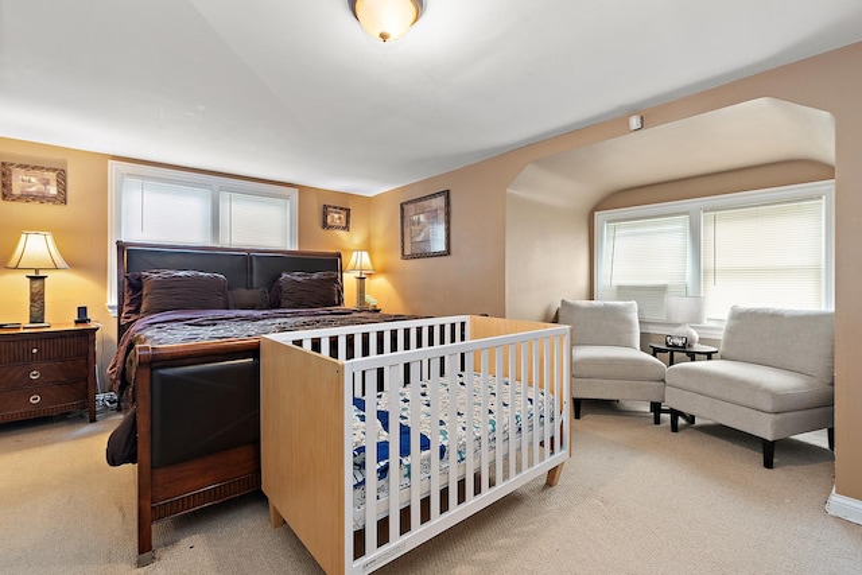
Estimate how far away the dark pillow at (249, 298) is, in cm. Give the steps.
Endpoints: (230, 298), (268, 298)
Real size ≈ 37.8 cm
Size in the image = 268 - 230 = 38 px
Focal length ≈ 380 px
Depth = focal length × real size / size in the image = 380 × 37.8 / 38 = 378.0 cm
